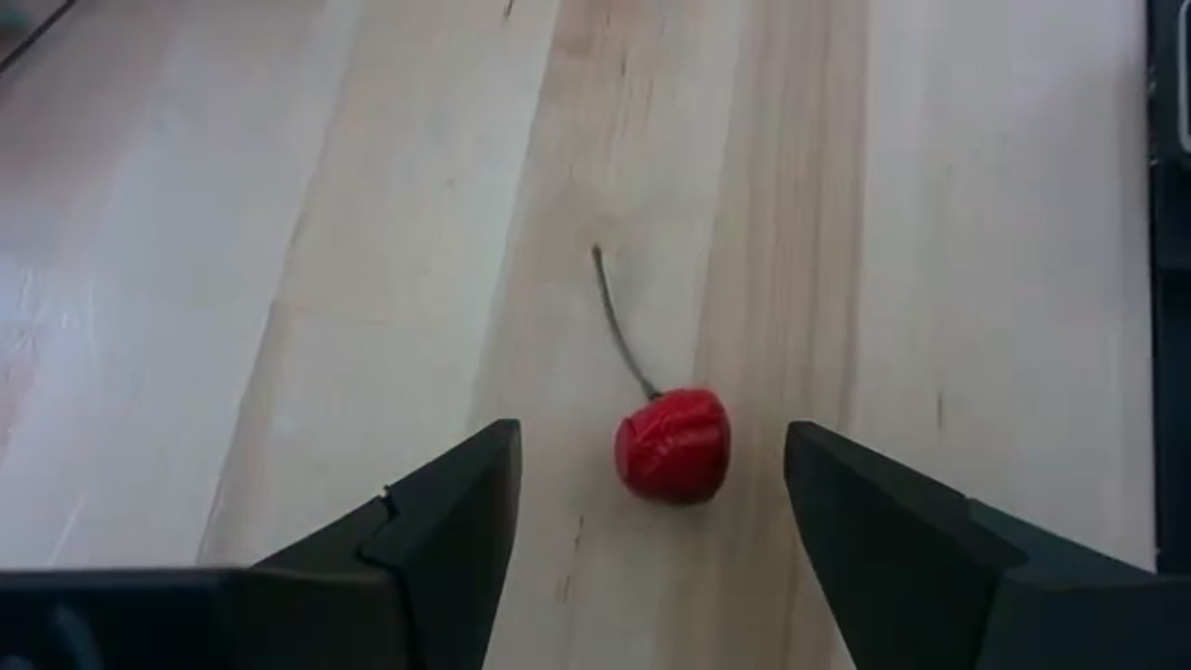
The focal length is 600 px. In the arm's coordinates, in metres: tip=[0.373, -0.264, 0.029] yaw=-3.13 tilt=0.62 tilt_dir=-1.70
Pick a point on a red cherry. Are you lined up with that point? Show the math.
Red cherry: at (674, 443)
Spot straight below the gripper: (656, 445)
Error right in the picture ≈ 0.003 m
Error up in the picture ≈ 0.001 m
Picture right, in the arm's axes = (cos(yaw), sin(yaw)) = (cos(-3.13), sin(-3.13)) = (-1.000, -0.012)
Picture up, in the arm's axes = (-sin(yaw), cos(yaw)) = (0.012, -1.000)
Move = error right · picture right + error up · picture up = 0.003 · (-1.000, -0.012) + 0.001 · (0.012, -1.000) = (-0.003, -0.001) m
Goal = tip + move = (0.373, -0.264) + (-0.003, -0.001) = (0.370, -0.265) m
Length of the move = √((-0.003)² + (-0.001)²) = 0.003 m
Lined up (within 0.02 m)? 0.003 < 0.02, so yes
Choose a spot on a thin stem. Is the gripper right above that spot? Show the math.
Thin stem: at (613, 322)
Spot straight below the gripper: (656, 445)
Error right in the picture ≈ -0.006 m
Error up in the picture ≈ 0.027 m
Picture right, in the arm's axes = (cos(yaw), sin(yaw)) = (cos(-3.13), sin(-3.13)) = (-1.000, -0.012)
Picture up, in the arm's axes = (-sin(yaw), cos(yaw)) = (0.012, -1.000)
Move = error right · picture right + error up · picture up = -0.006 · (-1.000, -0.012) + 0.027 · (0.012, -1.000) = (0.006, -0.027) m
Goal = tip + move = (0.373, -0.264) + (0.006, -0.027) = (0.379, -0.291) m
Length of the move = √(0.006² + (-0.027)²) = 0.028 m
Lined up (within 0.02 m)? 0.028 ≥ 0.02, so no
